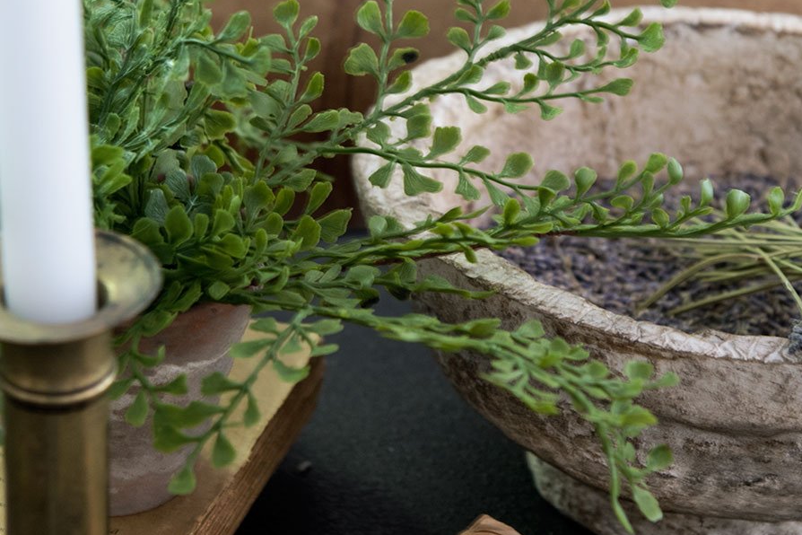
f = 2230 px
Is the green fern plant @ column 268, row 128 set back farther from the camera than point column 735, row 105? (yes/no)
No

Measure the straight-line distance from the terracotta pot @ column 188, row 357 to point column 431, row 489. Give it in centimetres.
15.5cm

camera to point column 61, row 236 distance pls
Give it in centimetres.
55.5cm

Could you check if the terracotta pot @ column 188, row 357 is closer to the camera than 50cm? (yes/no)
No

